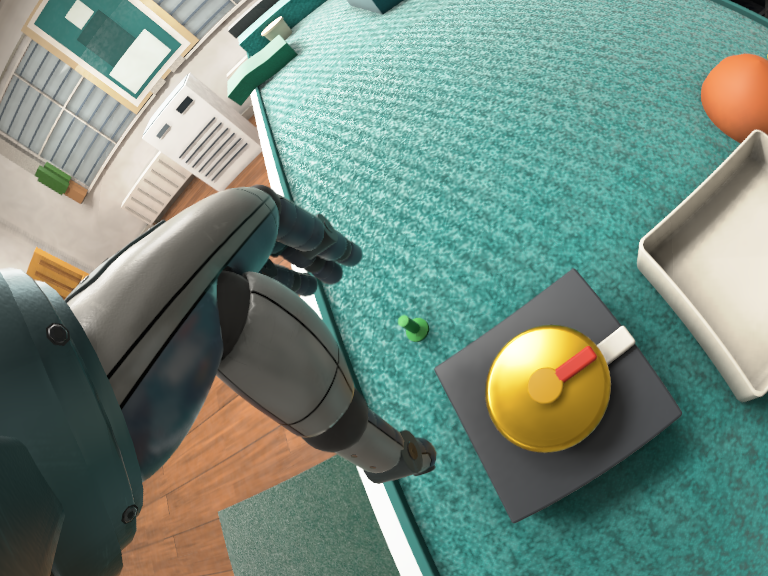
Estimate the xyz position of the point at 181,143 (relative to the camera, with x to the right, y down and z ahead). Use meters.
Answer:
(-1.558, -1.112, 2.389)

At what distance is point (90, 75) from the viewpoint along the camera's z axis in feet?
7.24

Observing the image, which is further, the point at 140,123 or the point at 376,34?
the point at 140,123

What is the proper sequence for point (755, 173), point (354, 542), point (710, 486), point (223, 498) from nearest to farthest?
point (710, 486), point (755, 173), point (354, 542), point (223, 498)

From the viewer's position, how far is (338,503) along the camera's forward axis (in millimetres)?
1187

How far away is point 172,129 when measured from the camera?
7.466 ft

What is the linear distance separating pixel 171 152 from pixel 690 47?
3.04 metres

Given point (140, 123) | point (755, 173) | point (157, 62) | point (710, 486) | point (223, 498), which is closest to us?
point (710, 486)

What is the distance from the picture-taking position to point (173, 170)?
3178mm

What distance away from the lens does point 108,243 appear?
11.751 ft

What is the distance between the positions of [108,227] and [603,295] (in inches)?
186.00

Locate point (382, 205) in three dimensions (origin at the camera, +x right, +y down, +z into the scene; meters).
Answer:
(-0.002, -0.095, 0.417)

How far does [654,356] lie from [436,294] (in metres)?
0.20

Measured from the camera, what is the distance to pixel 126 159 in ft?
9.93

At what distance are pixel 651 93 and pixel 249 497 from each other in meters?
1.89

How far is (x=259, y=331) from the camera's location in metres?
0.08

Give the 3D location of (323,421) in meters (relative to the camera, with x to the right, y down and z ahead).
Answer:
(-0.016, 0.035, 0.092)

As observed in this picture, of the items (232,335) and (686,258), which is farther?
(686,258)

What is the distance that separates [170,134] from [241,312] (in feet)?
9.73

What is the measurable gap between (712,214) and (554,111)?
0.20m

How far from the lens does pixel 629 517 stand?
176 millimetres

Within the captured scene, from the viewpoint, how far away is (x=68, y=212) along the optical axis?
10.016 ft

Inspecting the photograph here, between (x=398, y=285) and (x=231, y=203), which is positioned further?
(x=398, y=285)
